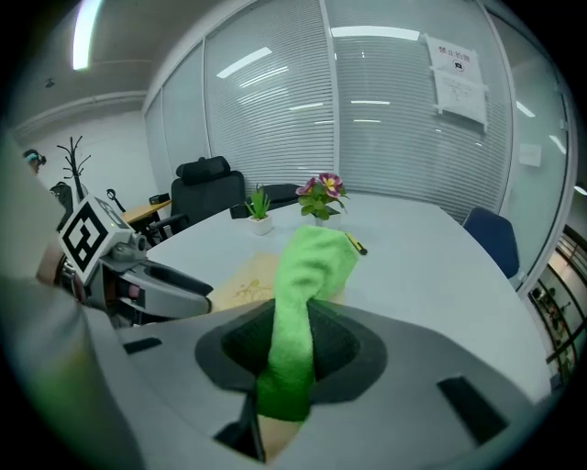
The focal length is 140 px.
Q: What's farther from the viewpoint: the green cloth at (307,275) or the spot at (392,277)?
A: The farther one is the spot at (392,277).
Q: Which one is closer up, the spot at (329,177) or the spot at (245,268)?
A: The spot at (245,268) is in front.
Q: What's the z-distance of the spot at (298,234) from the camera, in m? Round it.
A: Roughly 0.13 m from the viewpoint.
